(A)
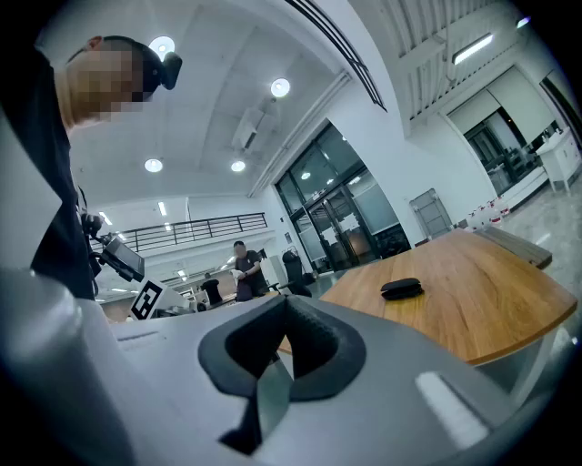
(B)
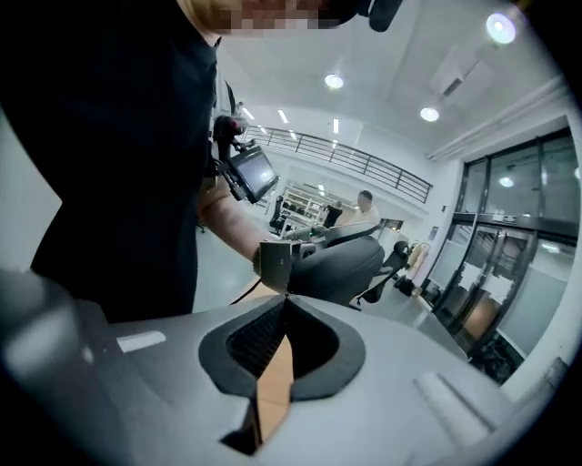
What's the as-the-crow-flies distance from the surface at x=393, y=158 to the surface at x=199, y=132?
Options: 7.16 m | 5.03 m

5.03 m

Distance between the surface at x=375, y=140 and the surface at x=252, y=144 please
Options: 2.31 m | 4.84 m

4.84 m

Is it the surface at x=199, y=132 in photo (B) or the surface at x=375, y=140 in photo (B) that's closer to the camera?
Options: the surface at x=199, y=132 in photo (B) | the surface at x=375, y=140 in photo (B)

the surface at x=199, y=132 in photo (B)

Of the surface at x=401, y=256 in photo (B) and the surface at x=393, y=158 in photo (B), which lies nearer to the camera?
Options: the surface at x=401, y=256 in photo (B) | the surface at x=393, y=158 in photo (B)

the surface at x=401, y=256 in photo (B)

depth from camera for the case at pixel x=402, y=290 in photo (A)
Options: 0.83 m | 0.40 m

0.40 m

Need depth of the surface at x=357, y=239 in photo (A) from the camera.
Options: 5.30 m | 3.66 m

3.66 m

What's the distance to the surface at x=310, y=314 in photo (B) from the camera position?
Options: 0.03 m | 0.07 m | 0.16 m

0.07 m

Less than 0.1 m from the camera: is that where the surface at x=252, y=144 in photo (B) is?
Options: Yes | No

No

